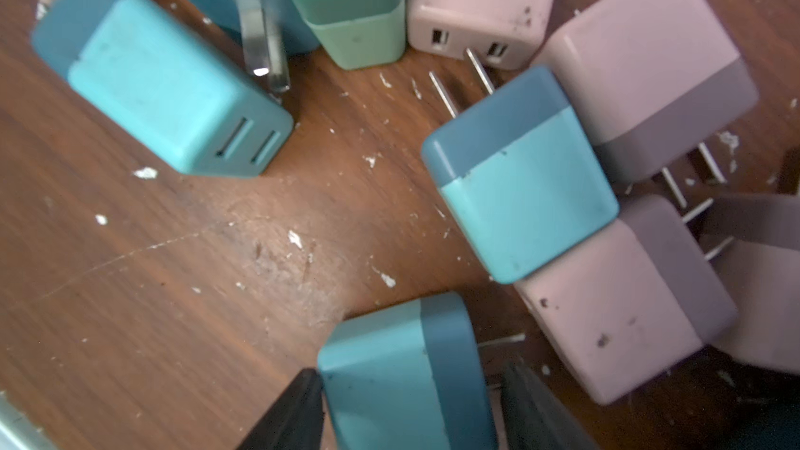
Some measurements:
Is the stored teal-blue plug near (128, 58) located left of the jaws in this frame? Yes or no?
yes
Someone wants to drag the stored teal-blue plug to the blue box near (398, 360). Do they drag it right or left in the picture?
right
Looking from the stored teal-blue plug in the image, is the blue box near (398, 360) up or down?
down
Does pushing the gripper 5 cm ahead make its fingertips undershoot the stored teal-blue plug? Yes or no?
no
